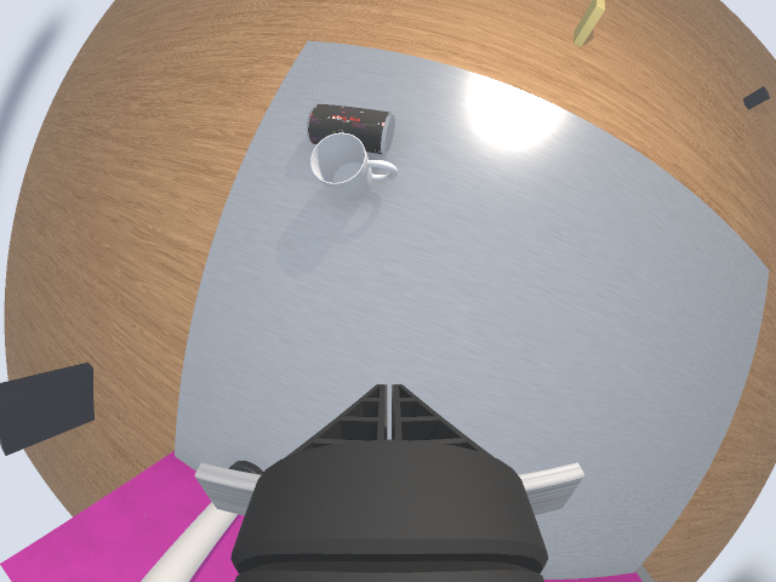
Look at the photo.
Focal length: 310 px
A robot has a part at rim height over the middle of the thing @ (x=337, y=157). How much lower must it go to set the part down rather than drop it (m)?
0.092 m
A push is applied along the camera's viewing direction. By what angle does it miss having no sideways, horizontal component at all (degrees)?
5 degrees
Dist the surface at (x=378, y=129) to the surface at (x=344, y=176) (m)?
0.098 m
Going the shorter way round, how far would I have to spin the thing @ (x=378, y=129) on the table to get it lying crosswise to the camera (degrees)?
14 degrees
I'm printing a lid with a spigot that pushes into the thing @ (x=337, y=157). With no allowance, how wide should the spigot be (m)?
0.069 m
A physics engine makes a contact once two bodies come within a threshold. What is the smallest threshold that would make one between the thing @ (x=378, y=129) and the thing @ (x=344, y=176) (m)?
0.008 m
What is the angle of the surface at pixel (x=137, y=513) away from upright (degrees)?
0 degrees
